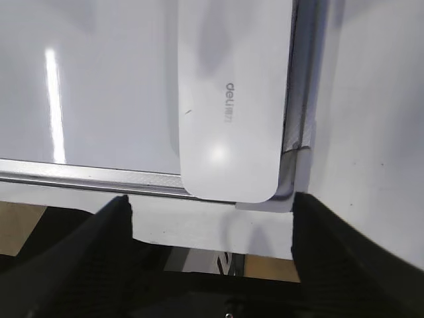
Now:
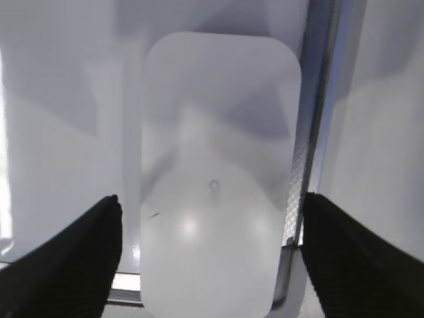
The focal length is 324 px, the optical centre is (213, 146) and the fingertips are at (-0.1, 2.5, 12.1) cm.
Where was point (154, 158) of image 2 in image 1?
[186, 67]
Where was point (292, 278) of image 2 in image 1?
[297, 175]
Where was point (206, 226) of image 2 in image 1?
[226, 122]
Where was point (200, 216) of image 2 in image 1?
[221, 113]
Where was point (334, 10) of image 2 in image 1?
out of view
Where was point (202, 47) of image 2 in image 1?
out of view
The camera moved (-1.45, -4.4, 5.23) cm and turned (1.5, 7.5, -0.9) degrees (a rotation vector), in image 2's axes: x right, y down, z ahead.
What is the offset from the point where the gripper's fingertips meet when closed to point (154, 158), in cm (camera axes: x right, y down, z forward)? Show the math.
Same point in image 1: (186, 67)
Lens distortion: small
Corrected for the turn = (186, 67) rotated by (-1.5, -7.5, 0.9) degrees = (144, 74)
Shift in y = 74 - 158 = -84 px
Pixels from centre = 74 - 146 = -72 px
Depth = (focal length * move down - pixels from centre * move ahead) / shift = (324 * (-4.4) - (-72) * 5.23) / (-84) = (-1425.6 - (-376.56)) / (-84) = -1049.04 / (-84) = 12.5 cm
Right of the camera = (x - centre x) * depth / focal length = (154 - 213) * 12.5 / 324 = -2.3 cm
Down from the camera = (y - centre y) * depth / focal length = (158 - 146) * 12.5 / 324 = 0.5 cm
From the fingertips = (right, down, depth) - fingertips = (-2.3, 0.5, 12.5) - (-0.1, 2.5, 12.1) = (-2.2, -2.0, 0.4) cm
If I closed now, would that point be between the fingertips? maybe
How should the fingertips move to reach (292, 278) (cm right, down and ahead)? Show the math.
Same point in image 1: (297, 175)
Lens distortion: small
Corrected for the turn = (297, 175) rotated by (-1.5, -7.5, 0.9) degrees = (253, 184)
Shift in y = 184 - 278 = -94 px
Pixels from centre = 184 - 146 = 38 px
Depth = (focal length * move down - pixels from centre * move ahead) / shift = (324 * (-4.4) - 38 * 5.23) / (-94) = (-1425.6 - 198.74) / (-94) = -1624.34 / (-94) = 17.3 cm
Right of the camera = (x - centre x) * depth / focal length = (292 - 213) * 17.3 / 324 = 4.2 cm
Down from the camera = (y - centre y) * depth / focal length = (278 - 146) * 17.3 / 324 = 7.0 cm
From the fingertips = (right, down, depth) - fingertips = (4.2, 7.0, 17.3) - (-0.1, 2.5, 12.1) = (4.3, 4.5, 5.2) cm
If I closed now, would that point be between the fingertips? no
